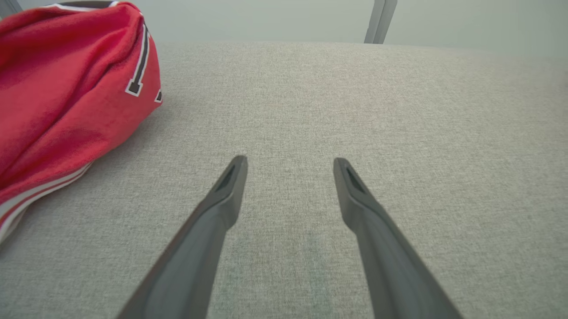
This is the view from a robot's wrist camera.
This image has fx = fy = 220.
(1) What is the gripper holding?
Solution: Nothing
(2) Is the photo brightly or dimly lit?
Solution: Fairly brightly lit
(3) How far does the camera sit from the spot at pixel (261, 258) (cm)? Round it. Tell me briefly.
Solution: 14cm.
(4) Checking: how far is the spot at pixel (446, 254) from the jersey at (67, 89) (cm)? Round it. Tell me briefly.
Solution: approx 27cm
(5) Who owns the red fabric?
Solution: Can't tell from the photo
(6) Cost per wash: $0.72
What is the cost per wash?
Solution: $0.72
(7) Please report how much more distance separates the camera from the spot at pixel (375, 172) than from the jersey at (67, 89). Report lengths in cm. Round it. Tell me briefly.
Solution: I'd say 5cm.
